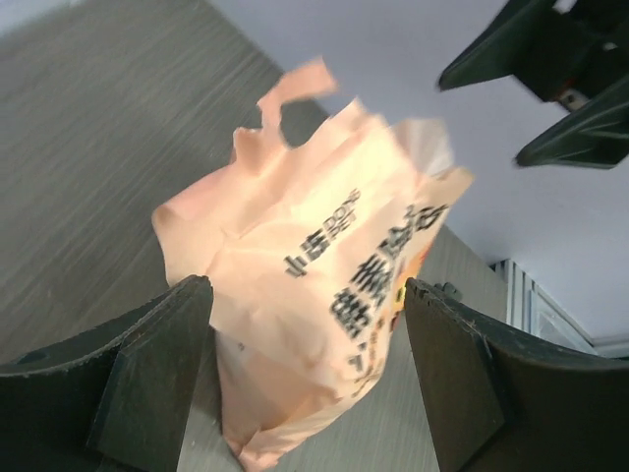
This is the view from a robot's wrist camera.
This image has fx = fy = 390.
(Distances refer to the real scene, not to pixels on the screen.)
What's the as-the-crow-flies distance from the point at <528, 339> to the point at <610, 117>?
Approximately 0.201 m.

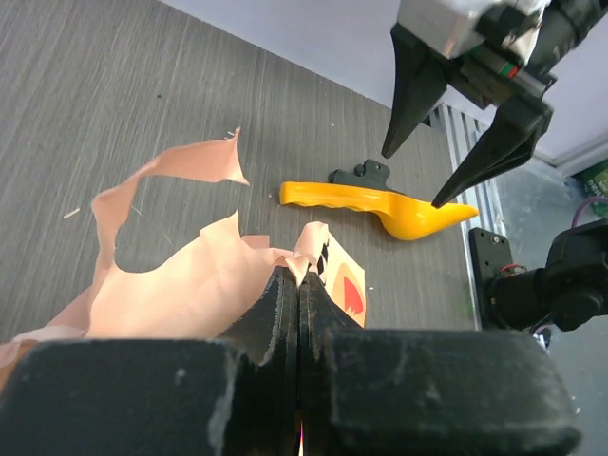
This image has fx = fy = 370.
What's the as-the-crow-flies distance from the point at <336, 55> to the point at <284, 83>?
Approximately 0.082 m.

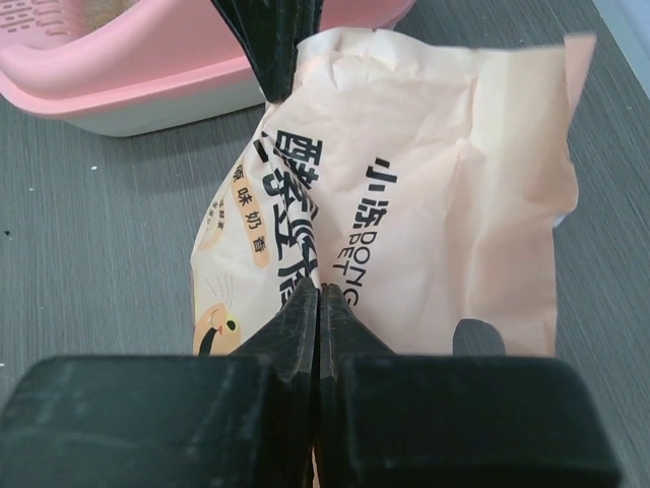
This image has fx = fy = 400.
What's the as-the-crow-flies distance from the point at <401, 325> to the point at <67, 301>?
Approximately 0.314 m.

